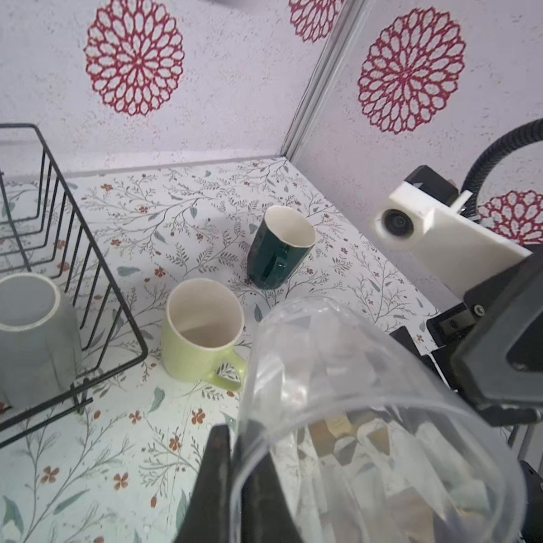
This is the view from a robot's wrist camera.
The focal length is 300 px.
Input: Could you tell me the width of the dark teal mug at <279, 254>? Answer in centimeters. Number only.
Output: 7.8
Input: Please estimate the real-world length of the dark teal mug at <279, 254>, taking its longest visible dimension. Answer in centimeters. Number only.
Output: 12.6
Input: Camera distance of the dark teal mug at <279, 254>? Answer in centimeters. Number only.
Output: 43.0
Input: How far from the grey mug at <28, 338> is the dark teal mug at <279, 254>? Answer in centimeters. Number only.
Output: 30.1
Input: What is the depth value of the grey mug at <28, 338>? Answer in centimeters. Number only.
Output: 23.1
